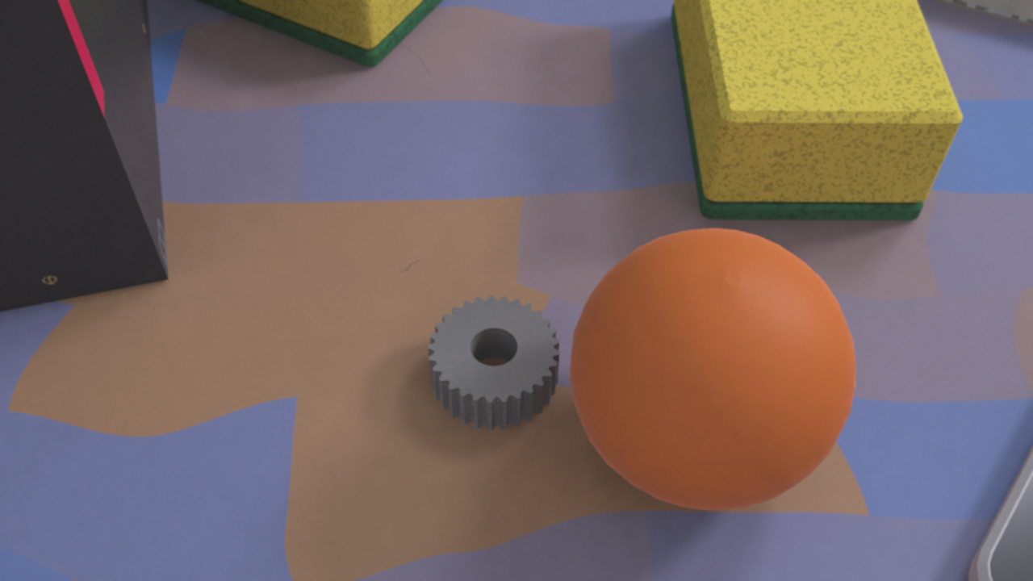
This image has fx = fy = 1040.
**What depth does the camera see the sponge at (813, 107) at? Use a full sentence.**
Seen from the camera, the sponge at (813, 107) lies at a depth of 24.9cm.

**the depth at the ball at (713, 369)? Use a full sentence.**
In this image, the depth of the ball at (713, 369) is roughly 18.4cm.

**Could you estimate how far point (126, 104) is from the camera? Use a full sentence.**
The distance from the camera to point (126, 104) comes out to 25.1cm.

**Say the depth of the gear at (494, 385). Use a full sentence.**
The distance from the camera to the gear at (494, 385) is 22.9cm.

